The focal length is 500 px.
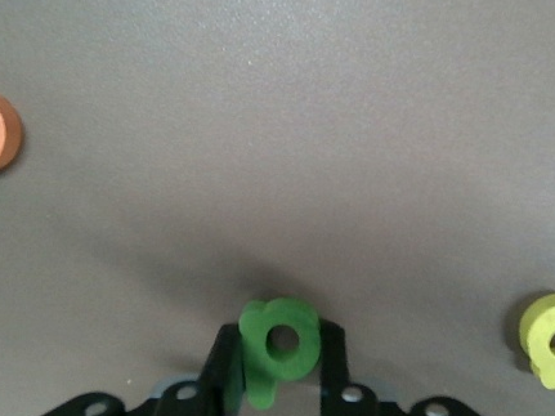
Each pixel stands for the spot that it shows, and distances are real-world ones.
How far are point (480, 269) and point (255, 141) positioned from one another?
0.263ft

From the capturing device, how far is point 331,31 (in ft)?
0.470

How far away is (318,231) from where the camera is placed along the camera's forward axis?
154 millimetres

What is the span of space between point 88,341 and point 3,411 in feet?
0.127

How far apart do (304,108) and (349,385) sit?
7.8cm

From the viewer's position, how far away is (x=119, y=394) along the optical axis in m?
0.170

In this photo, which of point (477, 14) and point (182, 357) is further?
point (182, 357)

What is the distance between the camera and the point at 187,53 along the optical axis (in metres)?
0.148

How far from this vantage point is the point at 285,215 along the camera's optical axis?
0.154 metres

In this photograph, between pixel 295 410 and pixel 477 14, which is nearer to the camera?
pixel 477 14

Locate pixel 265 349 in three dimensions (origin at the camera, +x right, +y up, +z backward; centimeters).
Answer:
(-0.3, -4.3, -15.4)

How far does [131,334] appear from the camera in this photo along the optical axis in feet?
0.544

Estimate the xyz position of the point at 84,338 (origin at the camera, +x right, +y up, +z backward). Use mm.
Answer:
(-62, -42, -168)

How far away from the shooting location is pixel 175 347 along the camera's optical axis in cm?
16.5

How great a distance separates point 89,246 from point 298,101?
8.0cm

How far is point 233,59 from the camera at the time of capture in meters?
0.147

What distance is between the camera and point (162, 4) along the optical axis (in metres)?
0.147

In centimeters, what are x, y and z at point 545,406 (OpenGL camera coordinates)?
(8.6, -6.4, -15.7)

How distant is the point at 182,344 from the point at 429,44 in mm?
121

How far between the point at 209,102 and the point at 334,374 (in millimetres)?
85
